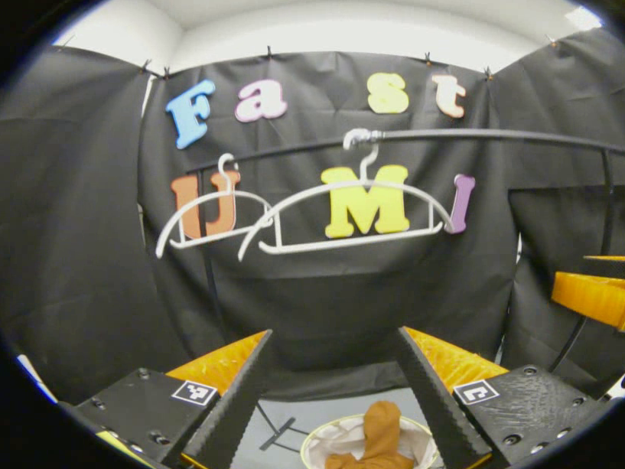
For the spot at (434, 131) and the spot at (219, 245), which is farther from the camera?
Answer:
the spot at (219, 245)
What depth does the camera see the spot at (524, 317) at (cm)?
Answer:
73.4 cm
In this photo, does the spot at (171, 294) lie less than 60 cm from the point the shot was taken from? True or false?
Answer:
false
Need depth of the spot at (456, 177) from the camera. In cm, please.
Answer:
84.6 cm
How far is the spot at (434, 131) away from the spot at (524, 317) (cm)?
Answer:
109.2 cm
